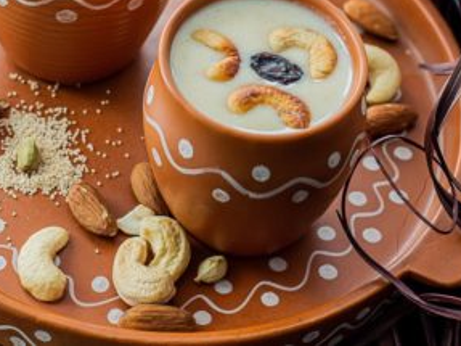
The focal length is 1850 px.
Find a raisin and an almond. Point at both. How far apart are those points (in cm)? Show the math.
Raisin: at (275, 68), depth ≈ 55.8 cm
Almond: at (158, 319), depth ≈ 54.8 cm
Offset across the image ≈ 8.2 cm
Depth offset = 55.8 - 54.8 = 1.0 cm
Total distance = √(offset across the image² + depth offset²) = √(8.2² + 1.0²) = 8.3 cm
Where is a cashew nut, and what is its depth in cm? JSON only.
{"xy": [273, 100], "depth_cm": 54.7}
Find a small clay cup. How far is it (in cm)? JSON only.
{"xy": [249, 163], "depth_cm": 53.7}
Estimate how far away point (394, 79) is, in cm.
63.1
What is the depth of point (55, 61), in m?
0.61
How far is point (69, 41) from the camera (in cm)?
59.8
